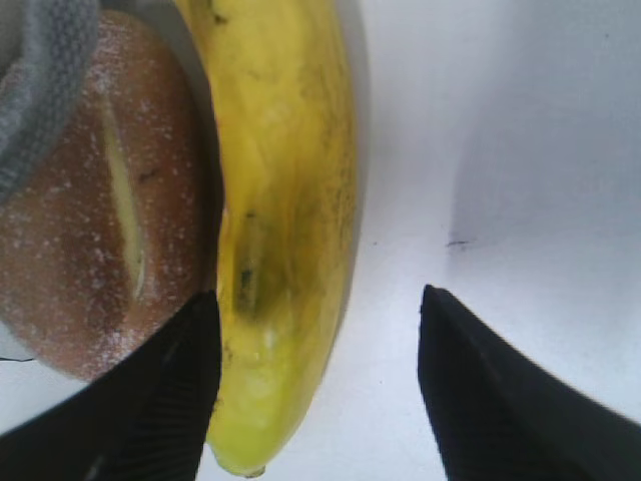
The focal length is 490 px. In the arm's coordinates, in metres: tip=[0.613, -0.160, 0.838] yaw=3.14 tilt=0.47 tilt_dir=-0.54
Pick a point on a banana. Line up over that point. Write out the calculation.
Banana: pixel (272, 55)
Going straight down, the gripper lands at: (346, 297)
Error right in the image: about -0.011 m
Error up in the image: about 0.064 m
Image right, in the arm's axes = (cos(yaw), sin(yaw)) = (cos(3.14), sin(3.14)) = (-1.000, 0.002)
Image up, in the arm's axes = (-sin(yaw), cos(yaw)) = (-0.002, -1.000)
Move = error right * image right + error up * image up = -0.011 * (-1.000, 0.002) + 0.064 * (-0.002, -1.000) = (0.011, -0.064) m
Goal = tip + move = (0.613, -0.160) + (0.011, -0.064) = (0.624, -0.224) m
Length of the move = sqrt(0.011^2 + (-0.064)^2) = 0.065 m
Already lined up (within 0.02 m)? 0.065 >= 0.02, so no
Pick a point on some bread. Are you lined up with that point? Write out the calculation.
Bread: pixel (107, 243)
Going straight down, the gripper lands at: (346, 297)
Error right in the image: about -0.052 m
Error up in the image: about 0.019 m
Image right, in the arm's axes = (cos(yaw), sin(yaw)) = (cos(3.14), sin(3.14)) = (-1.000, 0.002)
Image up, in the arm's axes = (-sin(yaw), cos(yaw)) = (-0.002, -1.000)
Move = error right * image right + error up * image up = -0.052 * (-1.000, 0.002) + 0.019 * (-0.002, -1.000) = (0.052, -0.019) m
Goal = tip + move = (0.613, -0.160) + (0.052, -0.019) = (0.665, -0.179) m
Length of the move = sqrt(0.052^2 + (-0.019)^2) = 0.055 m
Lined up (within 0.02 m)? 0.055 >= 0.02, so no
